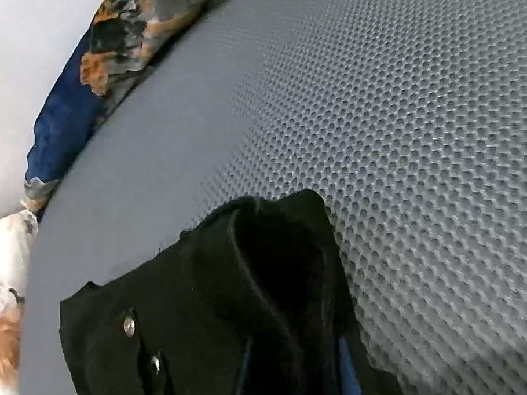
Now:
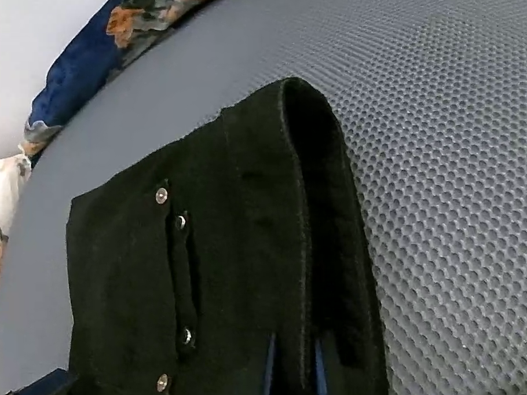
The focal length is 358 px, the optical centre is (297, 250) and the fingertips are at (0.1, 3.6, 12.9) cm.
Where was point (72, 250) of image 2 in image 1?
[69, 359]
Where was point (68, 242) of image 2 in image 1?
[65, 350]
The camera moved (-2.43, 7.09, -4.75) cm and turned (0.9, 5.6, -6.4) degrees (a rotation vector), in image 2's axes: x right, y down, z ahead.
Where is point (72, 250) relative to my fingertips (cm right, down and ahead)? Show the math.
Same point in image 1: (69, 359)
Lens distortion: too large to triangulate
Depth by eye ≈ 26.8 cm
Right of the camera ≈ -19.7 cm
Down from the camera ≈ 0.0 cm
Offset = (right, down, depth) − fingertips = (-19.7, 0.0, 26.8) − (0.1, 3.6, 12.9) = (-19.8, -3.6, 13.9) cm
Between the fingers? no
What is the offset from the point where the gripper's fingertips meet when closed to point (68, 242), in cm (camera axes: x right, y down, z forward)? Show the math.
Same point in image 1: (65, 350)
Lens distortion: too large to triangulate
Depth by eye ≈ 27.2 cm
Right of the camera ≈ -20.5 cm
Down from the camera ≈ -0.7 cm
Offset = (right, down, depth) − fingertips = (-20.5, -0.7, 27.2) − (0.1, 3.6, 12.9) = (-20.6, -4.3, 14.3) cm
Between the fingers? no
